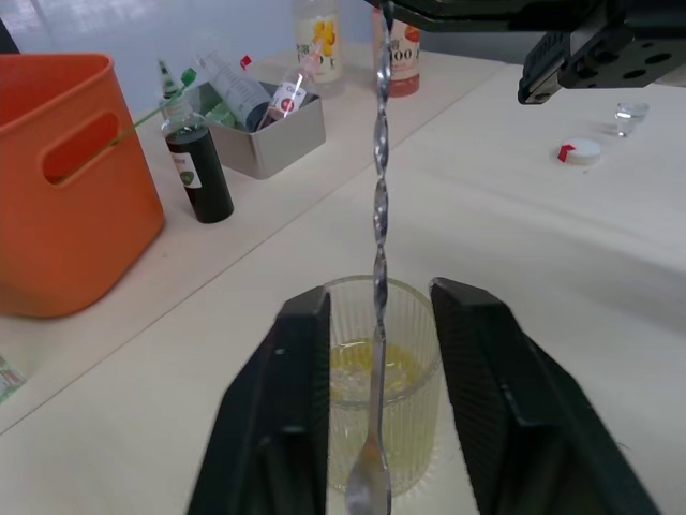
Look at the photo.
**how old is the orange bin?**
Can't tell from a photo.

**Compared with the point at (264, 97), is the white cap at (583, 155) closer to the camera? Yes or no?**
yes

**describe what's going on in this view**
Two black gripper fingers point down at a pale work surface, with a twisted metal spoon between them and a ribbed clear glass holding yellowish liquid. Behind them are an orange bin, a dark bottle, a grey tray packed with bottles and a couple more bottles. A small white disc with a red mark and a tiny clear cup sit off to the right.

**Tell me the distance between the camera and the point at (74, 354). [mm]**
approximately 305 mm

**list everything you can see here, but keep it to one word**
Barware

